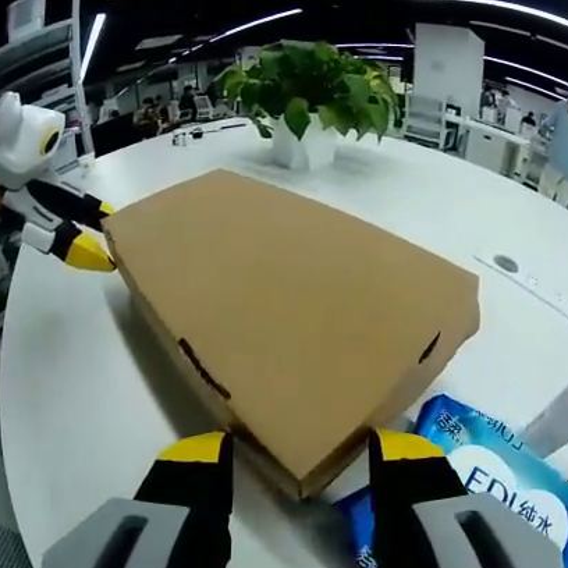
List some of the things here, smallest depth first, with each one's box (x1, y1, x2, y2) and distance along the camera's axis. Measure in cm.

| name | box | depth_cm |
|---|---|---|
| green potted plant | [216, 42, 397, 168] | 43.6 |
| gray mesh chair | [402, 95, 447, 150] | 245.7 |

